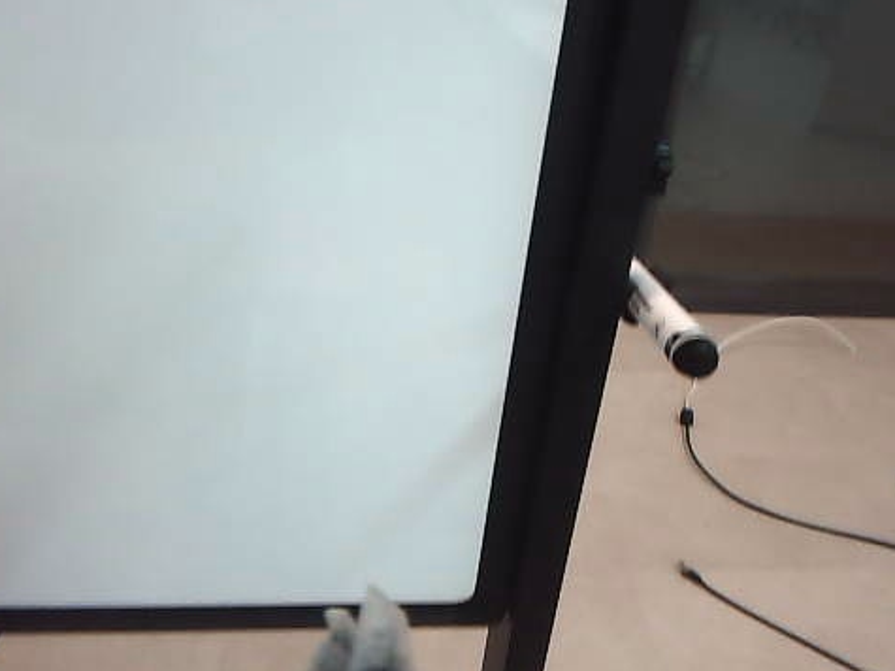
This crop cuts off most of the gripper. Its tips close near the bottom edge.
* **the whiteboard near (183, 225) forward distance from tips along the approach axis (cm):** 21.0
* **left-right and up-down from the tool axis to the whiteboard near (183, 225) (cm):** left: 8.5, down: 4.9
